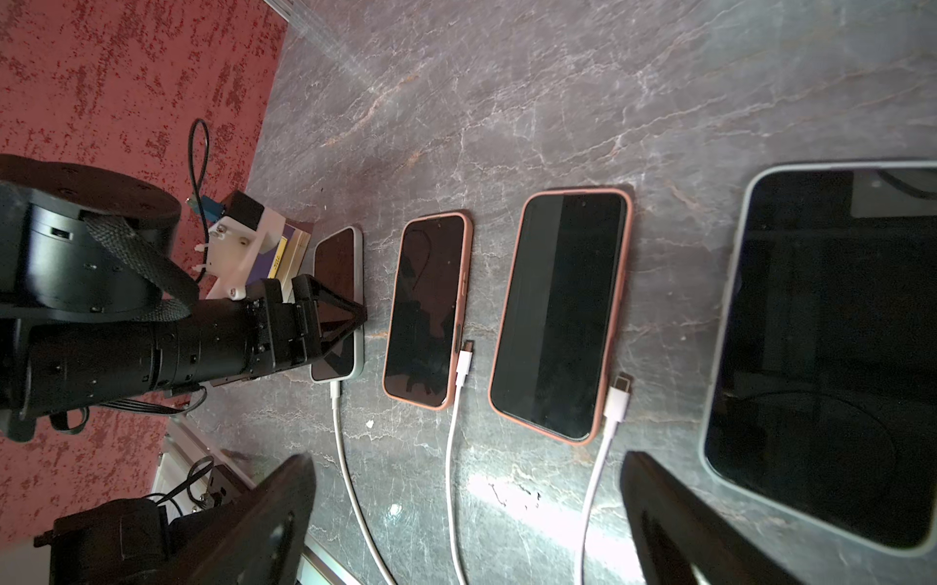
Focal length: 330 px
Q1. I'm curious how long the phone at x=571, y=252 is. Use cm.
A1. 15.3 cm

Q2. Determine the physical width of the phone at x=571, y=252. Use cm.
A2. 7.5 cm

